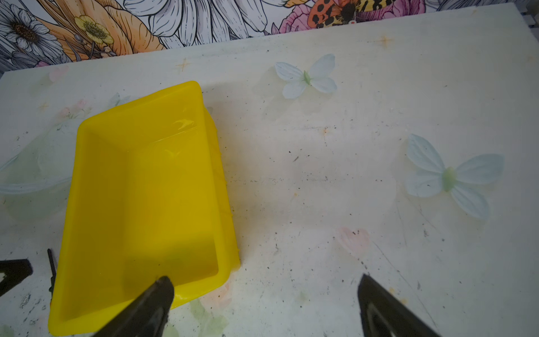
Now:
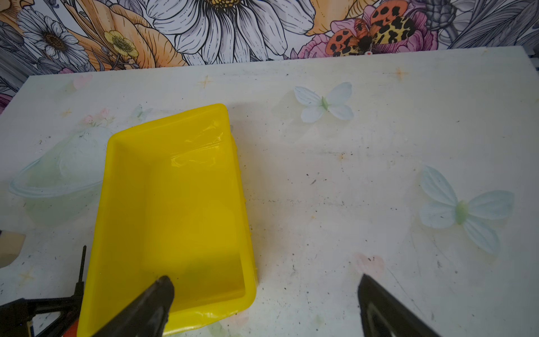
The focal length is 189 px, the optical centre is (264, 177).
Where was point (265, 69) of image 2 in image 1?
[244, 47]
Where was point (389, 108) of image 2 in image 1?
[374, 78]
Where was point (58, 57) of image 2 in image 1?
[32, 50]
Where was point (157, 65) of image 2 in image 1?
[134, 51]
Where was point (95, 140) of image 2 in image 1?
[73, 132]
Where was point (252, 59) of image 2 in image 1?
[231, 38]
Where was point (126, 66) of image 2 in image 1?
[103, 55]
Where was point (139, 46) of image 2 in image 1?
[113, 31]
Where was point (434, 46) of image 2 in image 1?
[421, 9]
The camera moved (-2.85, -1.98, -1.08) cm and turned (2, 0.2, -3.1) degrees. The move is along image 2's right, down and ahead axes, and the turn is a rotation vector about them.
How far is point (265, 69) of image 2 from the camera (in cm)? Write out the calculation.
Same point in image 1: (244, 47)
Lens distortion: small, but non-square pixels can throw off triangulation
Depth ≈ 39.5 cm
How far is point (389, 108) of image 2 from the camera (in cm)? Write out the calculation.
Same point in image 1: (374, 78)
Lens distortion: small, but non-square pixels can throw off triangulation
Depth ≈ 32.0 cm
